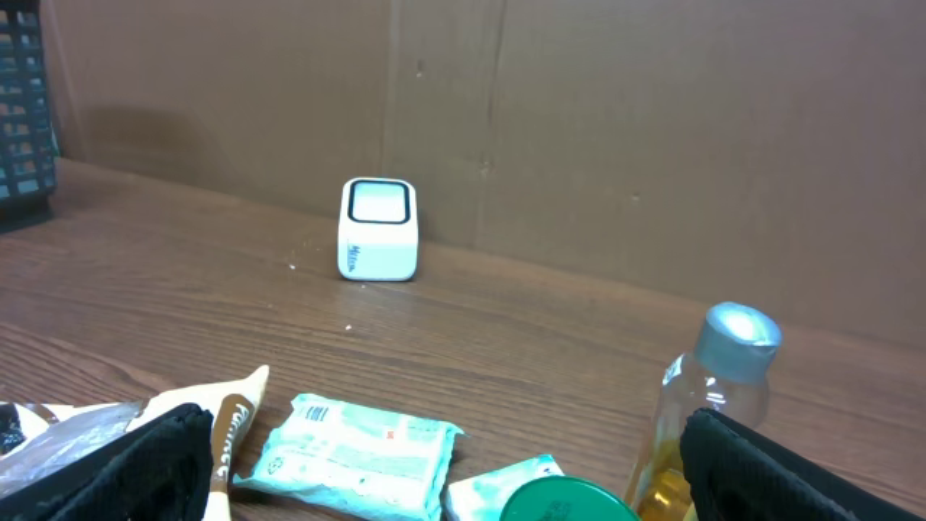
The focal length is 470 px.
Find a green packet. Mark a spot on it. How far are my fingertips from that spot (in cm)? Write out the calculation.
Where the fingertips would meet: pixel (457, 430), depth: about 9.5 cm
Green packet: pixel (355, 458), depth: about 28.5 cm
Forward = object depth - fingertip depth = 28.5 - 9.5 = 19.0 cm
Right of the fingertips: about -6.3 cm
Down from the fingertips: about 8.7 cm
Straight-line distance = sqrt(forward^2 + right^2 + down^2) = sqrt(19.0^2 + (-6.3)^2 + 8.7^2) = 21.8 cm
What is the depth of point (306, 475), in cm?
27.2
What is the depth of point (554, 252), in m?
0.622
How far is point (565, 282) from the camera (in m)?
0.599
